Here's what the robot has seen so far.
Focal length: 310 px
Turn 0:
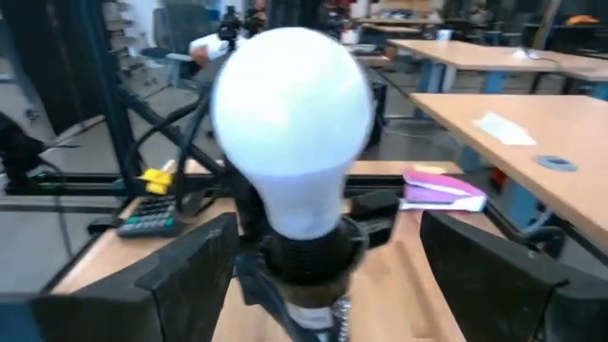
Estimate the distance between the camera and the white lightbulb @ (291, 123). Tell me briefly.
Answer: The depth is 0.11 m.
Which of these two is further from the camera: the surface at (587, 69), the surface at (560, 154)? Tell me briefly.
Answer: The surface at (587, 69), it's more distant.
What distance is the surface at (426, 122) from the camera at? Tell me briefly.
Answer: It's about 2.98 m away.
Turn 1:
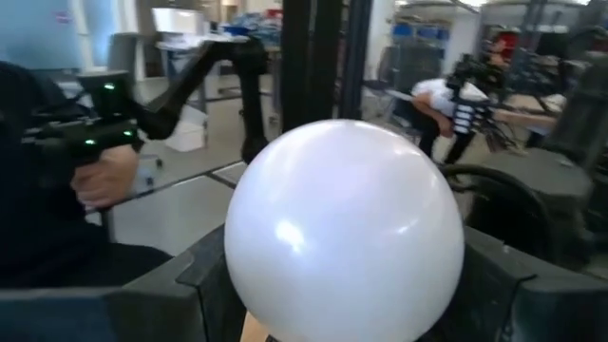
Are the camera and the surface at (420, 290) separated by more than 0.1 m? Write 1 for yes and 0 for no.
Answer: 0
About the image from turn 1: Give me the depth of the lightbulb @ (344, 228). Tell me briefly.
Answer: 0.07 m or so.
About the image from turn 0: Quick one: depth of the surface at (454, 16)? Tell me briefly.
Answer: The depth is 4.25 m.
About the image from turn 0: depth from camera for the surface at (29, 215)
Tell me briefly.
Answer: Looks like 1.76 m.
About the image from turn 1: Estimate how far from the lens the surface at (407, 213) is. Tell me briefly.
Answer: That's 0.07 m.
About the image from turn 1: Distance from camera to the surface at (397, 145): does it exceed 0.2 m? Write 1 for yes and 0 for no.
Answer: 0
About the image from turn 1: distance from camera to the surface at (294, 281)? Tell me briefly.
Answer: Around 0.07 m.
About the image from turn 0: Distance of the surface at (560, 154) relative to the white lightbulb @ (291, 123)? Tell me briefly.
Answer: They're about 0.82 m apart.
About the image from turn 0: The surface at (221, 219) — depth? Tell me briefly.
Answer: Maybe 0.09 m.
